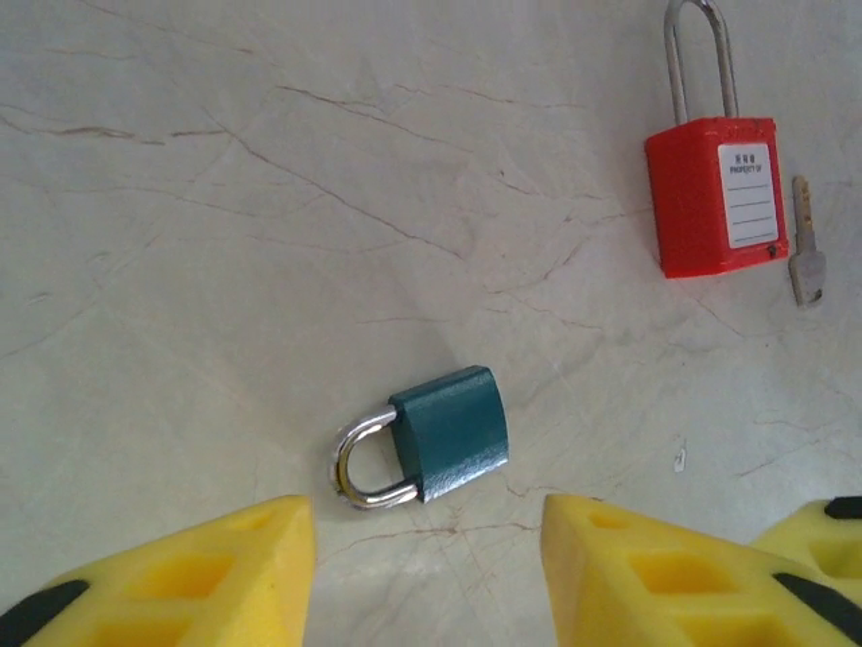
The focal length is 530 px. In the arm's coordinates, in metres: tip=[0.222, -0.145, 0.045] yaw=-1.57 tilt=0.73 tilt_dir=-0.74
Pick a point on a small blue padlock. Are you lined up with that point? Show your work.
Small blue padlock: at (447, 421)
Going straight down, the gripper lands at: (367, 494)
Gap right in the image ≈ 0.016 m
Gap up in the image ≈ 0.015 m
Image right, in the arm's axes = (cos(yaw), sin(yaw)) = (cos(-1.57), sin(-1.57)) = (0.001, -1.000)
Image up, in the arm's axes = (-sin(yaw), cos(yaw)) = (1.000, 0.001)
Move = gap right × image right + gap up × image up = 0.016 × (0.001, -1.000) + 0.015 × (1.000, 0.001) = (0.015, -0.016) m
New position = tip + move = (0.222, -0.145) + (0.015, -0.016) = (0.237, -0.161) m
Distance to move = √(0.015² + (-0.016)²) = 0.022 m
Lined up (within 0.02 m)? 0.022 ≥ 0.02, so no
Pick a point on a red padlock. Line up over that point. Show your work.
Red padlock: at (714, 165)
Going straight down, the gripper lands at: (367, 494)
Gap right in the image ≈ 0.099 m
Gap up in the image ≈ 0.083 m
Image right, in the arm's axes = (cos(yaw), sin(yaw)) = (cos(-1.57), sin(-1.57)) = (0.001, -1.000)
Image up, in the arm's axes = (-sin(yaw), cos(yaw)) = (1.000, 0.001)
Move = gap right × image right + gap up × image up = 0.099 × (0.001, -1.000) + 0.083 × (1.000, 0.001) = (0.083, -0.099) m
New position = tip + move = (0.222, -0.145) + (0.083, -0.099) = (0.305, -0.244) m
Distance to move = √(0.083² + (-0.099)²) = 0.129 m
Lined up already (within 0.02 m)? 0.129 ≥ 0.02, so no
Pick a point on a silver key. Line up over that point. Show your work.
Silver key: at (810, 262)
Going straight down, the gripper lands at: (367, 494)
Gap right in the image ≈ 0.192 m
Gap up in the image ≈ 0.066 m
Image right, in the arm's axes = (cos(yaw), sin(yaw)) = (cos(-1.57), sin(-1.57)) = (0.001, -1.000)
Image up, in the arm's axes = (-sin(yaw), cos(yaw)) = (1.000, 0.001)
Move = gap right × image right + gap up × image up = 0.192 × (0.001, -1.000) + 0.066 × (1.000, 0.001) = (0.066, -0.192) m
New position = tip + move = (0.222, -0.145) + (0.066, -0.192) = (0.288, -0.337) m
Distance to move = √(0.066² + (-0.192)²) = 0.203 m
Lined up already (within 0.02 m)? 0.203 ≥ 0.02, so no
